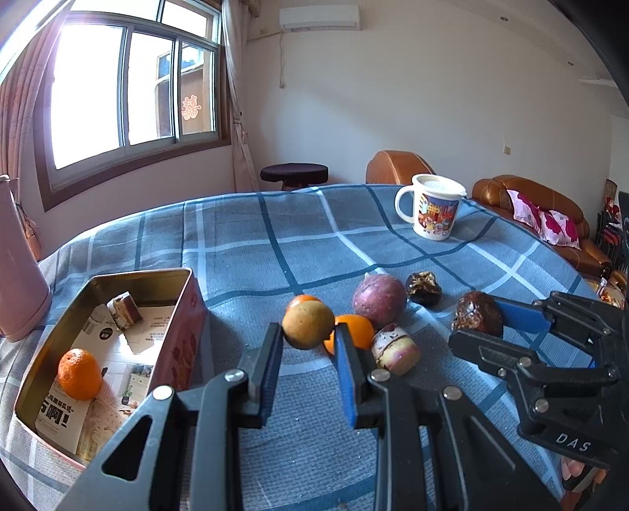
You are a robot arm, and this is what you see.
Grasp planning: width of the tan round fruit near column 309, row 322? (in cm) Format: JSON
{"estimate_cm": 2.6}
What distance separates the orange near column 361, row 329 from the camera? (in cm) Format: JSON
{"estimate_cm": 17.7}
depth from camera for the tan round fruit near column 309, row 322
(in cm) Format: JSON
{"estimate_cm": 11.1}
What's the spatial distance between the tan round fruit near column 309, row 322 and the orange near column 361, row 329? (in cm) Format: JSON
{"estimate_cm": 8.0}
